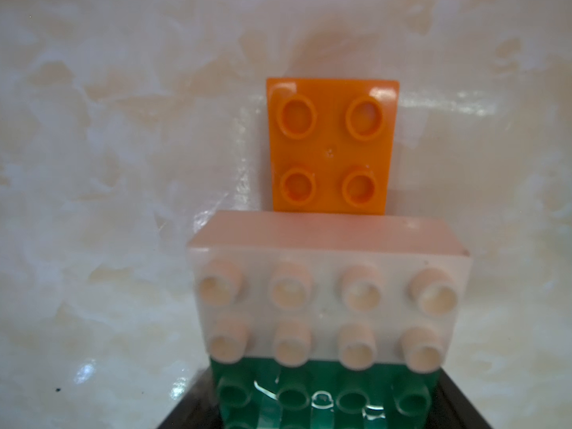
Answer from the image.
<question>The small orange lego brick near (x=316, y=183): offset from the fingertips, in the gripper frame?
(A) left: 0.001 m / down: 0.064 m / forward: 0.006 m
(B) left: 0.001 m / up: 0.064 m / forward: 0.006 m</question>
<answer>(B)</answer>
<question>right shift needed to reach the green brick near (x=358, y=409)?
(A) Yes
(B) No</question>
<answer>(A)</answer>
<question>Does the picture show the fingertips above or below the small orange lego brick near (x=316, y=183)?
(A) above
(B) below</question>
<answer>(B)</answer>
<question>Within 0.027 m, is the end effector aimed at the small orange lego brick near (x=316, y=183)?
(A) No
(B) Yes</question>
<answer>(A)</answer>
